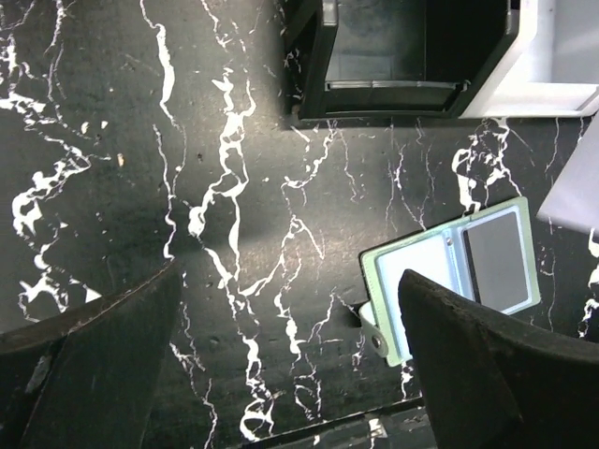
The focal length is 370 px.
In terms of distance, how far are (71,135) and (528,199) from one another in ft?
1.19

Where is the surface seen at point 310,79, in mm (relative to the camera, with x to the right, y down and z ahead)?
(10, -85, 211)

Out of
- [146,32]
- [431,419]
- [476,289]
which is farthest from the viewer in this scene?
[476,289]

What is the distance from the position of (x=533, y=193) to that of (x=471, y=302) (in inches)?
11.00

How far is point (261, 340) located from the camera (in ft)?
0.93

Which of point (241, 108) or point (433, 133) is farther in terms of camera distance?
point (433, 133)

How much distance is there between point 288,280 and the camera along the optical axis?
0.920 feet

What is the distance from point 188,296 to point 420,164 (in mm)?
206

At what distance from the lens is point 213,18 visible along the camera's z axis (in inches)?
9.49

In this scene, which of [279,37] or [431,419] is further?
[279,37]

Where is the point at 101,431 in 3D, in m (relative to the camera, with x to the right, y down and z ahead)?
(-0.047, 0.050, 0.089)

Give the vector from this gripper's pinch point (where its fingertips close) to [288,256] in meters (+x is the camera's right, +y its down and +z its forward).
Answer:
(-0.001, 0.004, 0.128)

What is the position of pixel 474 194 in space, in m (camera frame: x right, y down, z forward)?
(0.153, -0.028, 0.309)

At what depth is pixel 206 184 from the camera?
0.26 metres

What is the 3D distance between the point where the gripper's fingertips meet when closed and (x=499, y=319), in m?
0.08

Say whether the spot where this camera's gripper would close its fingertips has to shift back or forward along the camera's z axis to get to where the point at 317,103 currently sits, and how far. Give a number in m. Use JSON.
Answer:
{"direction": "forward", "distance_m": 0.077}

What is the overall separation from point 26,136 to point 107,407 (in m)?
0.21

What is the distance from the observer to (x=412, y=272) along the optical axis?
134mm

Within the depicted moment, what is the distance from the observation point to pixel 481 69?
0.753 feet

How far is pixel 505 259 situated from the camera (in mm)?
316

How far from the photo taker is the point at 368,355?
30.7cm

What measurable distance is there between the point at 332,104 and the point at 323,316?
0.526 feet

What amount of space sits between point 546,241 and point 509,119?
0.12m

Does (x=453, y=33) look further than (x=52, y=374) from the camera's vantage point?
Yes

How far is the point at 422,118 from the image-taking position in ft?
0.94

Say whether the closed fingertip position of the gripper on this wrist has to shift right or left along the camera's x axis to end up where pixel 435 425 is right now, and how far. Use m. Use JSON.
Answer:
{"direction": "right", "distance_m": 0.044}

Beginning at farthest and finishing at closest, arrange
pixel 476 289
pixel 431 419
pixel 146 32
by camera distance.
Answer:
pixel 476 289 > pixel 146 32 > pixel 431 419
